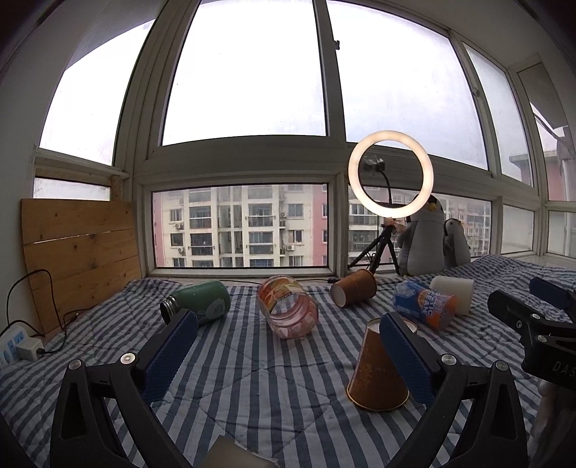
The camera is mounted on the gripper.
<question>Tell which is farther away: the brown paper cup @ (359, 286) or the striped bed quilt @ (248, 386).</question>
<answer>That's the brown paper cup.</answer>
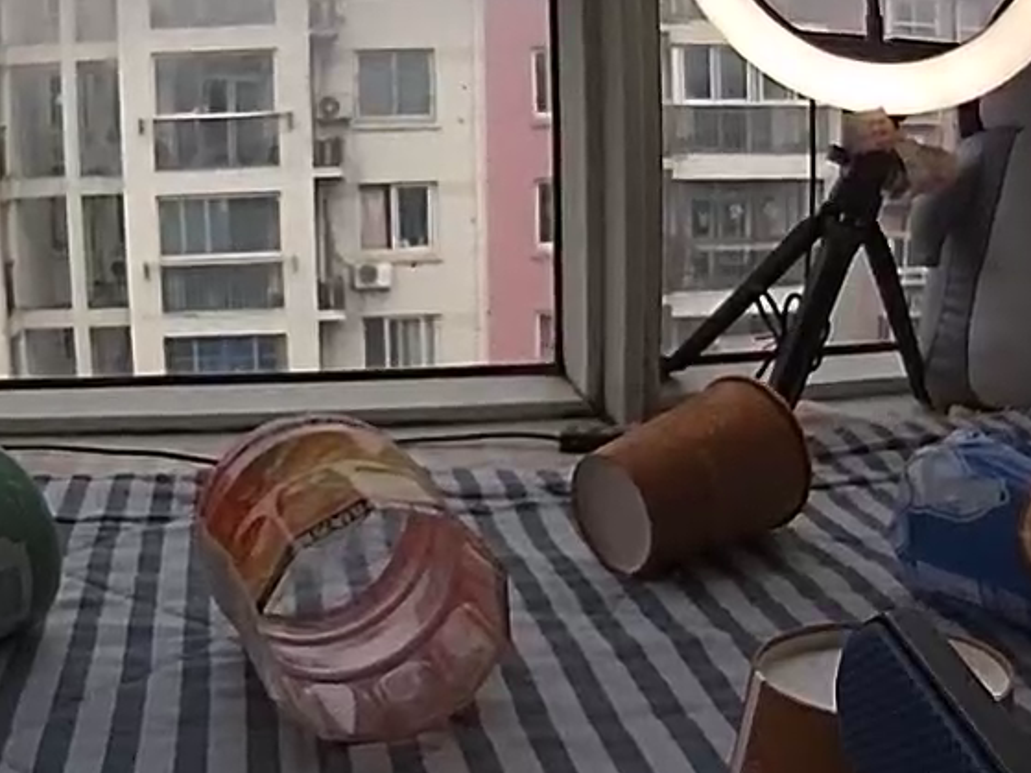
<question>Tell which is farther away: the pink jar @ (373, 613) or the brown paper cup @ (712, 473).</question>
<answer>That's the brown paper cup.</answer>
